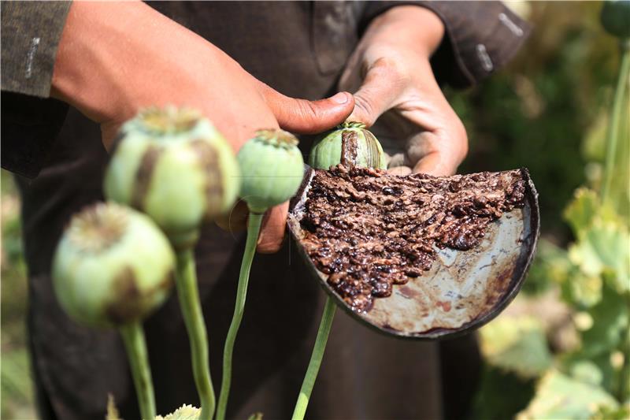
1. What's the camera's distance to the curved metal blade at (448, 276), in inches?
22.8 in
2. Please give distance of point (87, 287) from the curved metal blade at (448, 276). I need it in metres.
0.249 m
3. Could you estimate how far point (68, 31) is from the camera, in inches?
21.7 in
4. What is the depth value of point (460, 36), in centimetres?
86.1 cm
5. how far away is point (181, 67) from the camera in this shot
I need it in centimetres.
52.7 cm
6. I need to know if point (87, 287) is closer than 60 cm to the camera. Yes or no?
yes
